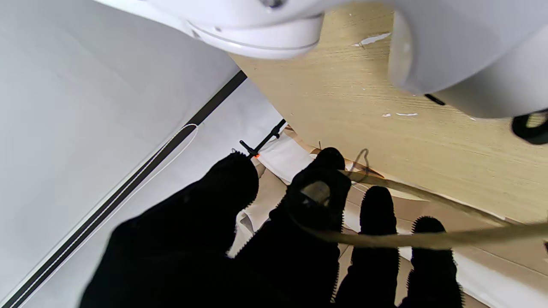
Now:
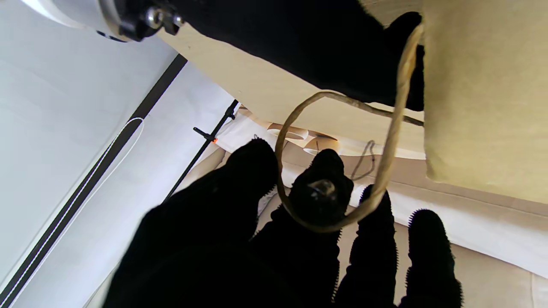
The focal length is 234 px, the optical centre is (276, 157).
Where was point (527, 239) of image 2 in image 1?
out of view
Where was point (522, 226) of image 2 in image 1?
out of view
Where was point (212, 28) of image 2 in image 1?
moved
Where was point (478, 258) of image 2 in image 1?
out of view
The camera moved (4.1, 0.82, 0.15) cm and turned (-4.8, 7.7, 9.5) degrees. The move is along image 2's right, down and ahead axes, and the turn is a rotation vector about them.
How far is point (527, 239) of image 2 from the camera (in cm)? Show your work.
In image 1: out of view, so can't triangulate
Depth by eye ≈ 42.6 cm
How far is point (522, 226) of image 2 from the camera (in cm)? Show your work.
In image 1: out of view, so can't triangulate
Depth by eye ≈ 43.6 cm
